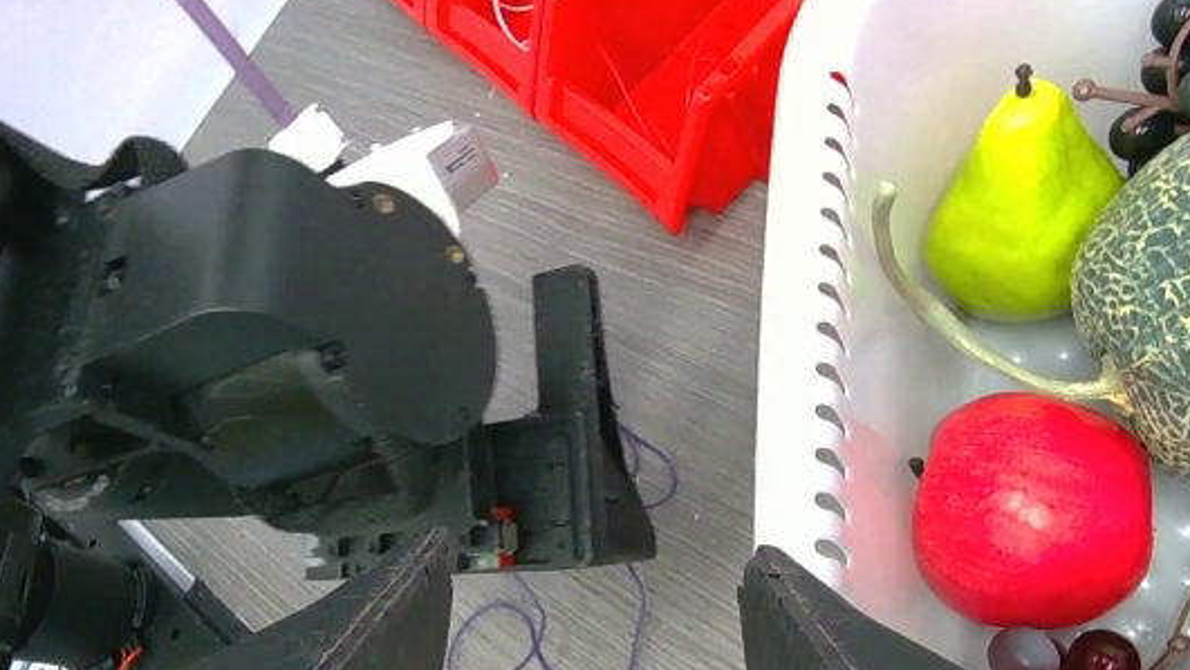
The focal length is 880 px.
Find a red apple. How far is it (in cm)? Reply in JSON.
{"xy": [1032, 503], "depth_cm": 25.5}
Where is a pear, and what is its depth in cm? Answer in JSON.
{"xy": [1020, 198], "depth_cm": 28.9}
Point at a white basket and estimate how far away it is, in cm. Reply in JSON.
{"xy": [807, 368], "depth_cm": 22.1}
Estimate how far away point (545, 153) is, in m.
0.49
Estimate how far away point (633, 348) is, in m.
0.42
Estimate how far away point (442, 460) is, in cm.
27.5
